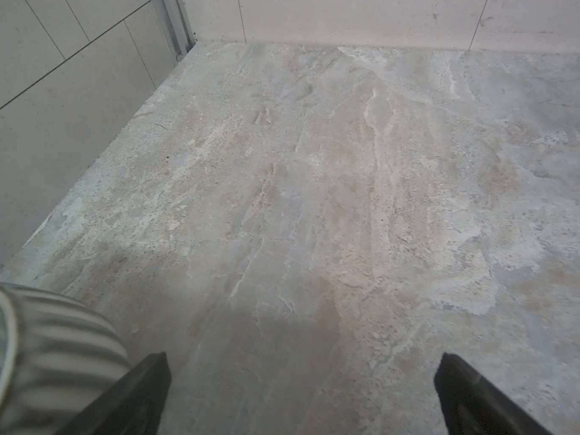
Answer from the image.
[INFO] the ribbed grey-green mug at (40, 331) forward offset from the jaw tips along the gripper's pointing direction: 0.8 cm
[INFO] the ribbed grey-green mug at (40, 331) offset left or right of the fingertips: 8.9 cm left
